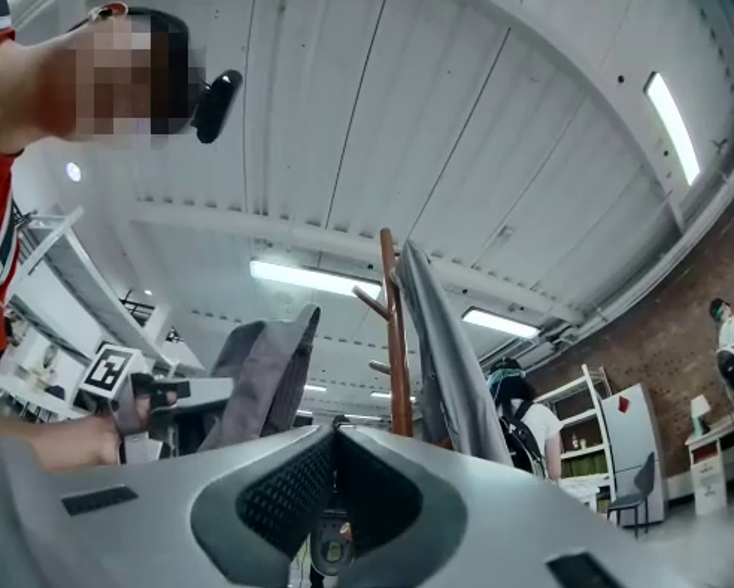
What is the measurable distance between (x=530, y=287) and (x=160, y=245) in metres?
4.40

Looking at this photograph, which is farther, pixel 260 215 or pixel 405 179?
pixel 260 215

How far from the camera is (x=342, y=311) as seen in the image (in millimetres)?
2848

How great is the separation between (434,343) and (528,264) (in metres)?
2.57

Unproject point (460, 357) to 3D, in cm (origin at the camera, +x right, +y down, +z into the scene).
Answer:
(12.4, 8.2, 28.4)

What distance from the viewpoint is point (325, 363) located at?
3.92 m

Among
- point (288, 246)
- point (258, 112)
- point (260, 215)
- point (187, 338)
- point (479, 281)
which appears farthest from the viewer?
point (187, 338)

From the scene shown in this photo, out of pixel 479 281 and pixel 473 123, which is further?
pixel 479 281

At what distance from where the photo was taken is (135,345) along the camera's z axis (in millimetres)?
1602

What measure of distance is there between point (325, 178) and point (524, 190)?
62.54 inches

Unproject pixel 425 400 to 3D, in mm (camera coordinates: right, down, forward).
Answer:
(84, 147, 293)

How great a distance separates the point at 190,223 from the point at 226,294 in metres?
1.22

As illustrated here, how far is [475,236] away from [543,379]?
320.8 centimetres

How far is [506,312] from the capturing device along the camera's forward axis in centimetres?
286.4

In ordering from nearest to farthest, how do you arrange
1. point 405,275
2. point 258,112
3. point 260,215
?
point 405,275, point 258,112, point 260,215

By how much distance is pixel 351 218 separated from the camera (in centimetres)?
186.8

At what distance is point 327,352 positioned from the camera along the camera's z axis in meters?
3.61

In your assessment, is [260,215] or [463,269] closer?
[260,215]

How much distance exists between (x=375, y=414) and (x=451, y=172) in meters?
4.34

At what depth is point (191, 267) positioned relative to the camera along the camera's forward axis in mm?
2222

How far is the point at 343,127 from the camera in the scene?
1.31 meters

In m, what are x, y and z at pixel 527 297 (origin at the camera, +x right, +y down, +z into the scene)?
(1.941, 0.028, 2.478)

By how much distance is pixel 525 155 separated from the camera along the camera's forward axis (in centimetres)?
138.8
